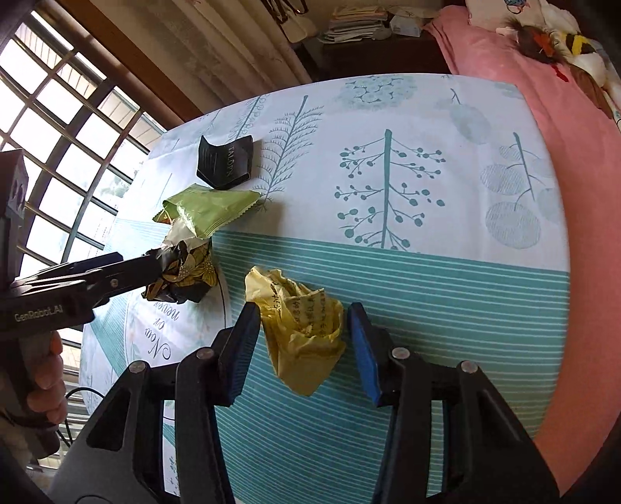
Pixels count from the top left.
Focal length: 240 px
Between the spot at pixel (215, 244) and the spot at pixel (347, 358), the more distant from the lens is the spot at pixel (215, 244).
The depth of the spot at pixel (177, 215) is 0.20 meters.
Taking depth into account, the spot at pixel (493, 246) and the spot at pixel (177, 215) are 0.25 meters apart.
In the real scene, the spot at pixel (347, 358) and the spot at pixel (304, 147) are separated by 0.18 meters, point to point.
